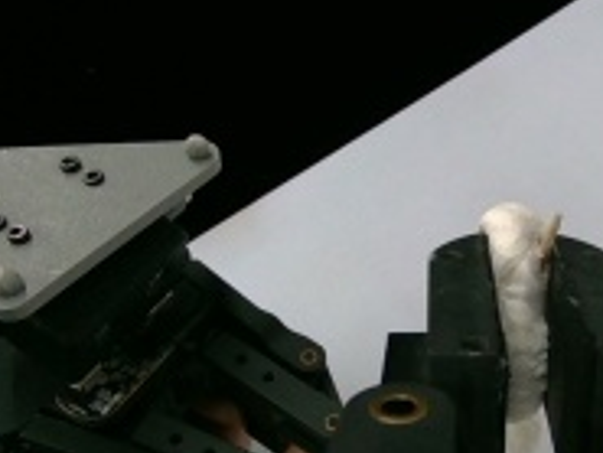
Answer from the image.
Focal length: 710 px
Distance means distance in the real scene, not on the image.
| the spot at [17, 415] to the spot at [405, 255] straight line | 23.7 cm |
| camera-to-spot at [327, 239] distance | 43.6 cm |
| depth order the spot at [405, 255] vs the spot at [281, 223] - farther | the spot at [281, 223] |
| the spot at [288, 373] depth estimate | 17.8 cm |
